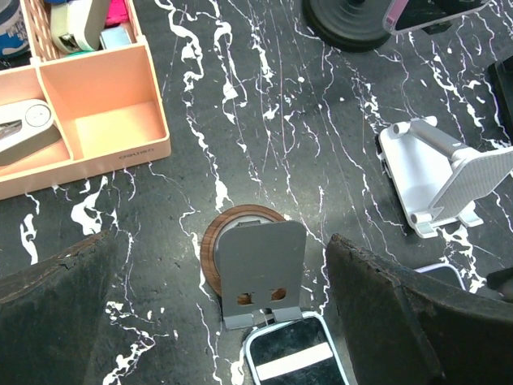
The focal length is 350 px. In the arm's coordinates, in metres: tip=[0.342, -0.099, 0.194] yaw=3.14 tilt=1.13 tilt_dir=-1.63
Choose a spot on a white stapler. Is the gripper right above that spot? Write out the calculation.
White stapler: at (15, 123)
Spot straight below the gripper: (200, 266)
Gap right in the image ≈ -0.157 m
Gap up in the image ≈ 0.111 m
Image right, in the arm's axes = (cos(yaw), sin(yaw)) = (cos(3.14), sin(3.14)) = (-1.000, 0.002)
Image up, in the arm's axes = (-sin(yaw), cos(yaw)) = (-0.002, -1.000)
Move = gap right · image right + gap up · image up = -0.157 · (-1.000, 0.002) + 0.111 · (-0.002, -1.000) = (0.157, -0.111) m
Goal = tip + move = (0.342, -0.099) + (0.157, -0.111) = (0.499, -0.210) m
Distance to move = √(0.157² + (-0.111)²) = 0.192 m
Lined up (within 0.02 m)? 0.192 ≥ 0.02, so no
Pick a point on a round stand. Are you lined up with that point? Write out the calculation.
Round stand: at (345, 20)
Spot straight below the gripper: (200, 266)
Gap right in the image ≈ 0.154 m
Gap up in the image ≈ 0.265 m
Image right, in the arm's axes = (cos(yaw), sin(yaw)) = (cos(3.14), sin(3.14)) = (-1.000, 0.002)
Image up, in the arm's axes = (-sin(yaw), cos(yaw)) = (-0.002, -1.000)
Move = gap right · image right + gap up · image up = 0.154 · (-1.000, 0.002) + 0.265 · (-0.002, -1.000) = (-0.155, -0.265) m
Goal = tip + move = (0.342, -0.099) + (-0.155, -0.265) = (0.187, -0.364) m
Distance to move = √((-0.155)² + (-0.265)²) = 0.307 m
Lined up (within 0.02 m)? 0.307 ≥ 0.02, so no
